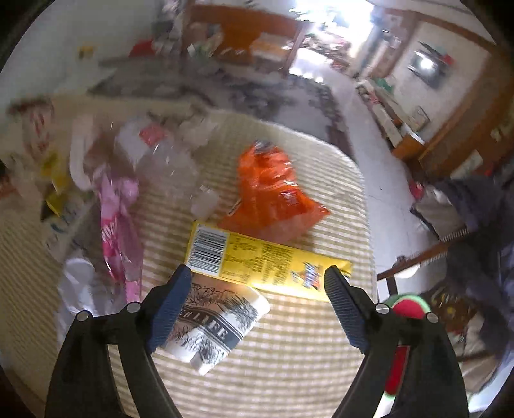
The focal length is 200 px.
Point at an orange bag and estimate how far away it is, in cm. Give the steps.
Location: (272, 186)
Edge pixels: (238, 183), (329, 213)
Span in the image = √((329 - 238)² + (213 - 183)²) = 96 px
Physical span ≈ 9.7 cm
Depth = focal length · physical span / span in the image = 200 · 9.7 / 96 = 20.2 cm
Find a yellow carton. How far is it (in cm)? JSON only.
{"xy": [267, 257], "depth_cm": 13.7}
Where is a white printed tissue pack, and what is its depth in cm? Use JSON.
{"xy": [218, 321], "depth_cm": 12.5}
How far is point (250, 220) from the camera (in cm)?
19.2
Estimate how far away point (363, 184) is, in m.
0.29
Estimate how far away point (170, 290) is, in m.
0.08
